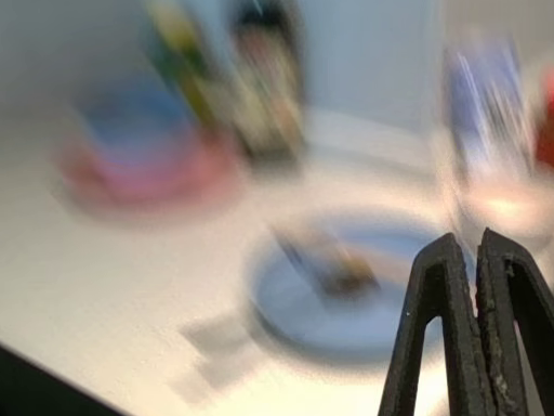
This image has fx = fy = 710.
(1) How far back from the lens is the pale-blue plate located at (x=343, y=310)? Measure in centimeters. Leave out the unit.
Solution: 60.0
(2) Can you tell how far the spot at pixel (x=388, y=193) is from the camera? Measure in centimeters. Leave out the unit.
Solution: 80.3
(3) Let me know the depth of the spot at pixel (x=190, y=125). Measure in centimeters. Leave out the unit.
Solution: 83.1
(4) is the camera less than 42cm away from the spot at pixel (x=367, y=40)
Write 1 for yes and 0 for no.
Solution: 0
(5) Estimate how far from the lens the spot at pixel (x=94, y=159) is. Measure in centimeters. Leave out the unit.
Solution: 81.4
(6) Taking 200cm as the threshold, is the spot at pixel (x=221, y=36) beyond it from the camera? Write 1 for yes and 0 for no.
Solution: 0
